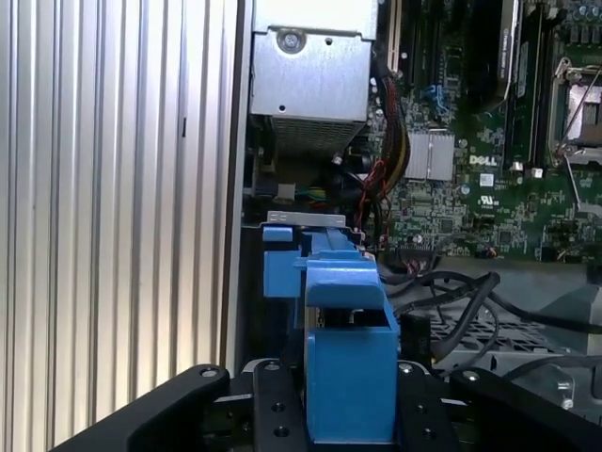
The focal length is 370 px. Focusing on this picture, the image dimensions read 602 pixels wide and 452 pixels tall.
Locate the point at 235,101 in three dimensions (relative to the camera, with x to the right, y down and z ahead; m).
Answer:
(-0.033, -0.066, 0.190)

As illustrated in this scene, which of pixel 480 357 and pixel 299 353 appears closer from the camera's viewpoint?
pixel 299 353

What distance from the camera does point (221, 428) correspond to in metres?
0.104

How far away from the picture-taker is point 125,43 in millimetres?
350

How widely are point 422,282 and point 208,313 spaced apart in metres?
0.207

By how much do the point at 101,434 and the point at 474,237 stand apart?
0.341 meters

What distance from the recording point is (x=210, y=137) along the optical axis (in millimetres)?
360

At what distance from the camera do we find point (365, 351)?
100 mm

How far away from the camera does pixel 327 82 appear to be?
7.73 inches

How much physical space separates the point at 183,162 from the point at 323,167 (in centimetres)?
13.7

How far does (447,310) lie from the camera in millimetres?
362

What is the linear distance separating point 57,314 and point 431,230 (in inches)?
14.30

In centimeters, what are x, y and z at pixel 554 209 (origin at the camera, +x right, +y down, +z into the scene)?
(24.5, -2.1, 35.5)

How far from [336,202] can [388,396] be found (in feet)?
0.660

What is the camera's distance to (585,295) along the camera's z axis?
283 millimetres

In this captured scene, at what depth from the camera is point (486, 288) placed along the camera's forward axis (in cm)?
18.1

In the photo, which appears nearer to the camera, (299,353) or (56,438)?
(299,353)

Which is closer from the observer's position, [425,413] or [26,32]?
[425,413]

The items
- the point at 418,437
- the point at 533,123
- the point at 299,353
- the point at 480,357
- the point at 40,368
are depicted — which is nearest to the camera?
the point at 418,437

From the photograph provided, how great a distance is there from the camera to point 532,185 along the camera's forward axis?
1.154 ft

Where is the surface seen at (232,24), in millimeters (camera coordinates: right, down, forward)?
(-65, -199, 358)

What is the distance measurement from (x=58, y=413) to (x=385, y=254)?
34.9 centimetres

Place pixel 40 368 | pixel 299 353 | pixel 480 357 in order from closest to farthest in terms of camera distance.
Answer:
1. pixel 299 353
2. pixel 480 357
3. pixel 40 368
